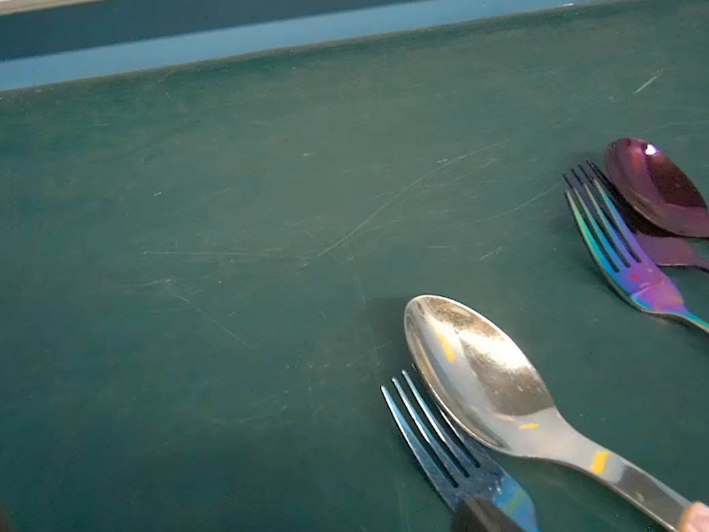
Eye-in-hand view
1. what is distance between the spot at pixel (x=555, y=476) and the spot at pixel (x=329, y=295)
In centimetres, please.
10.2
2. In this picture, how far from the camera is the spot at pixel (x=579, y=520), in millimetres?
177
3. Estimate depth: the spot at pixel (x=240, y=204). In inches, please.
10.0
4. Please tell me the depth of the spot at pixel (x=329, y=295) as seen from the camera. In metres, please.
0.222
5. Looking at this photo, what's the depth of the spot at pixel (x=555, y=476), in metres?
0.185
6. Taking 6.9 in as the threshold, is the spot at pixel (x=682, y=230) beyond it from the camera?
yes
